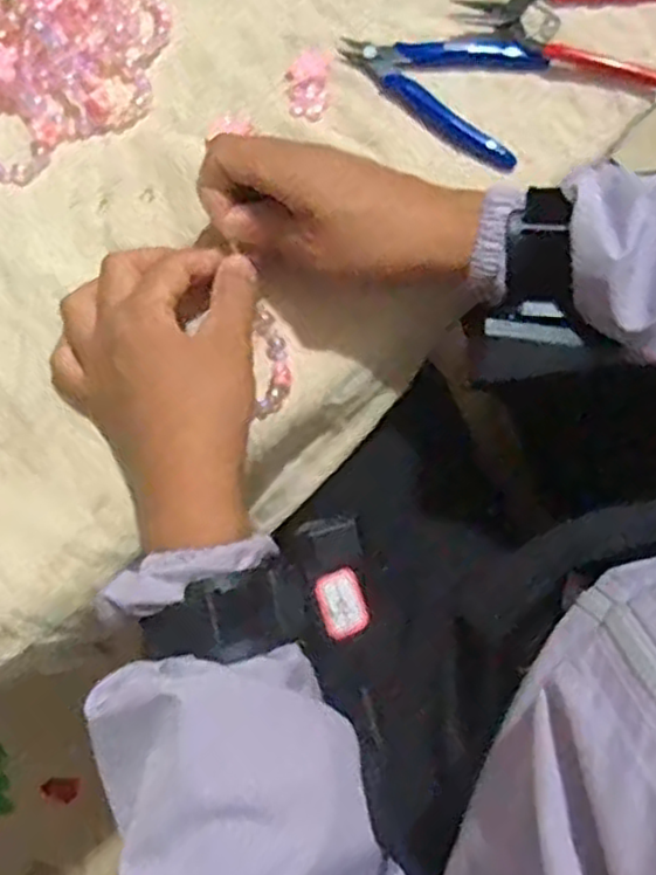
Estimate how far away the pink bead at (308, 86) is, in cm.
47.8
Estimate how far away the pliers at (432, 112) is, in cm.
47.9
